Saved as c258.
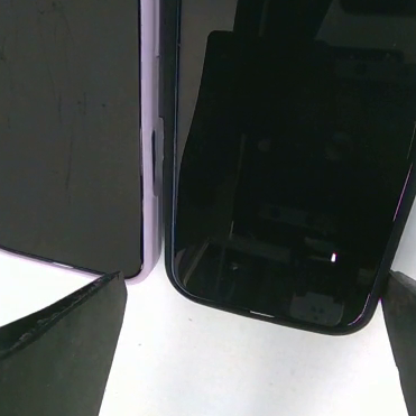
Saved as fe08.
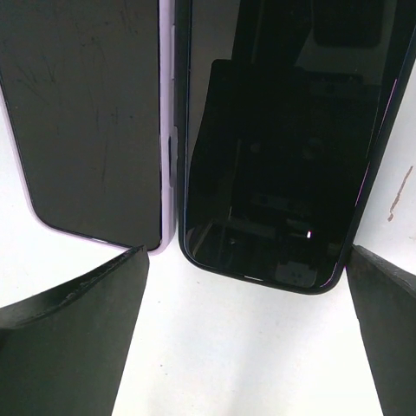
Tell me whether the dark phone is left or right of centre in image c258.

right

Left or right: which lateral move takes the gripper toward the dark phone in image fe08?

right

